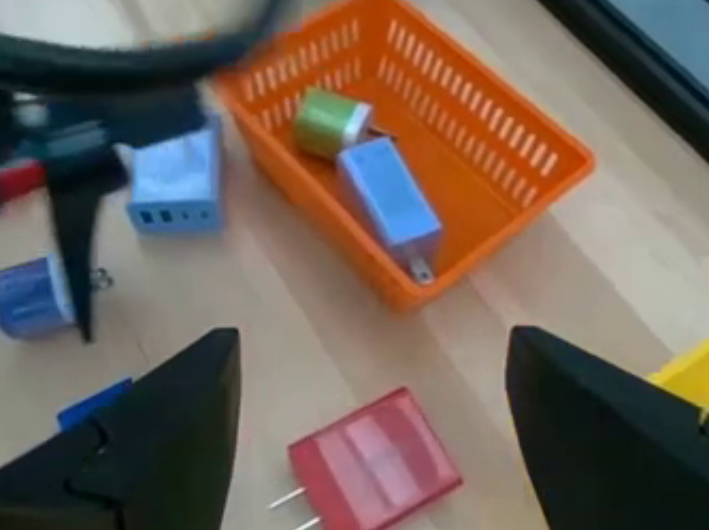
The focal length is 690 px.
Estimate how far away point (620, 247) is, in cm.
35.4
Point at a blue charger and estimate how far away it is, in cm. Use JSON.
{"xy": [388, 201], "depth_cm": 30.9}
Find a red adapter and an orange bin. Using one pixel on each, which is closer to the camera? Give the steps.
Red adapter: at (373, 467), depth ≈ 27.0 cm
Orange bin: at (497, 160), depth ≈ 35.6 cm
Comparison: 27.0 < 35.6
Closer: red adapter
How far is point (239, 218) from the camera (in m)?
0.358
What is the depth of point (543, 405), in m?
0.092
